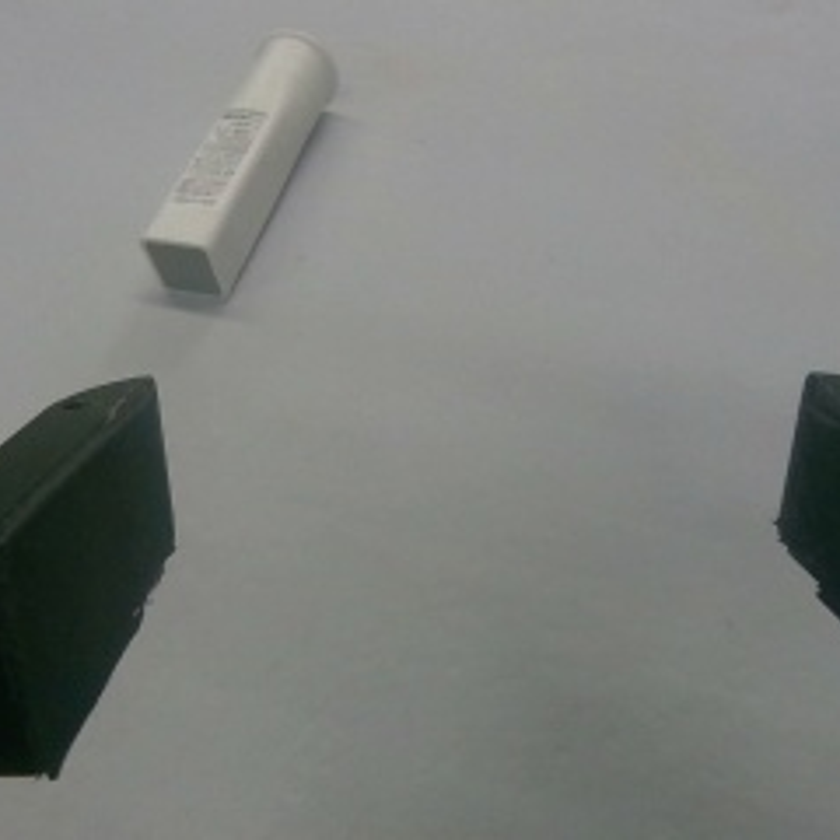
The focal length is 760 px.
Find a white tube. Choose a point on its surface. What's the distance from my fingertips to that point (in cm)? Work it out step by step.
Where the fingertips would meet: at (482, 464), depth ≈ 11.2 cm
White tube: at (239, 162), depth ≈ 20.0 cm
Ahead = object depth - fingertip depth = 20.0 - 11.2 = 8.8 cm
Right of the fingertips ≈ -5.7 cm
Down from the fingertips ≈ -7.4 cm
Straight-line distance = √(ahead² + right² + down²) = √(8.8² + (-5.7)² + (-7.4)²) = 12.8 cm
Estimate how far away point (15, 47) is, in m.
0.28
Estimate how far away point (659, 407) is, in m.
0.17
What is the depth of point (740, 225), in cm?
20.8
